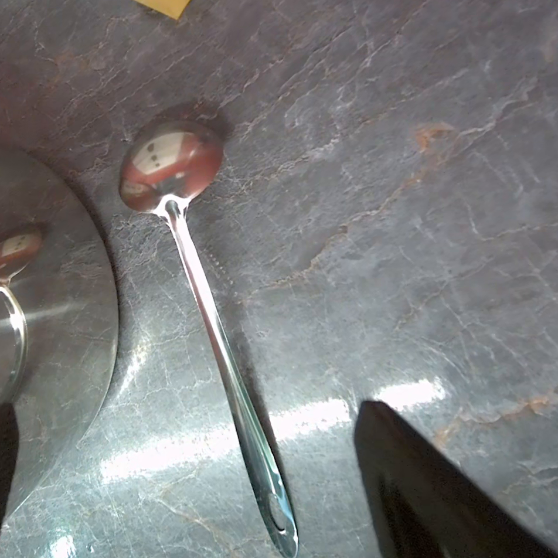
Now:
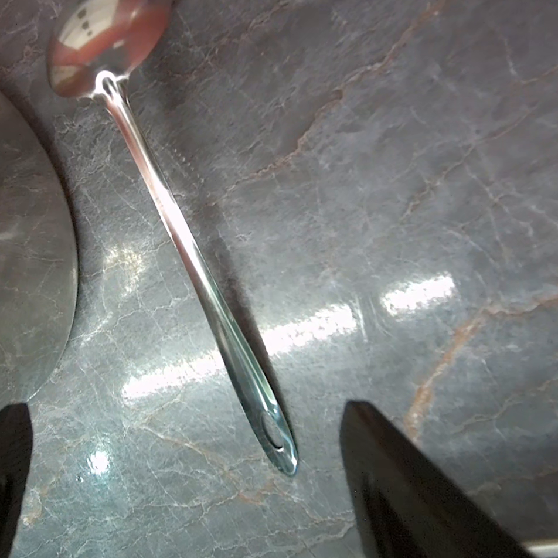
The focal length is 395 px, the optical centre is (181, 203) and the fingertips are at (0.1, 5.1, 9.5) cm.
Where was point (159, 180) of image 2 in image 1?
[206, 283]
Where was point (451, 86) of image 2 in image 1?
[430, 235]
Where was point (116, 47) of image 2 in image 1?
[178, 177]
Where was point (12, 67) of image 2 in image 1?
[83, 172]
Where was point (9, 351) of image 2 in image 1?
[46, 424]
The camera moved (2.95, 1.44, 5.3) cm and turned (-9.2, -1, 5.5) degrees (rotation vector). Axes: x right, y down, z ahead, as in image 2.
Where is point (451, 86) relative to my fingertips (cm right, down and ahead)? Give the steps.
Match in image 1: (430, 235)
Lens distortion: small, but non-square pixels can throw off triangulation
Estimated depth ≈ 17.6 cm
Right of the camera ≈ 12.1 cm
Down from the camera ≈ -4.9 cm
From the fingertips = (right, down, depth) - fingertips = (12.1, -4.9, 17.6) - (0.1, 5.1, 9.5) = (12.0, -10.0, 8.1) cm
Between the fingers? no
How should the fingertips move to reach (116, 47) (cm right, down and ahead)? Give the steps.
Match in image 1: (178, 177)
Lens distortion: small, but non-square pixels can throw off triangulation
Estimated depth ≈ 18.7 cm
Right of the camera ≈ -3.0 cm
Down from the camera ≈ -6.9 cm
From the fingertips = (right, down, depth) - fingertips = (-3.0, -6.9, 18.7) - (0.1, 5.1, 9.5) = (-3.1, -12.0, 9.2) cm
Between the fingers? no
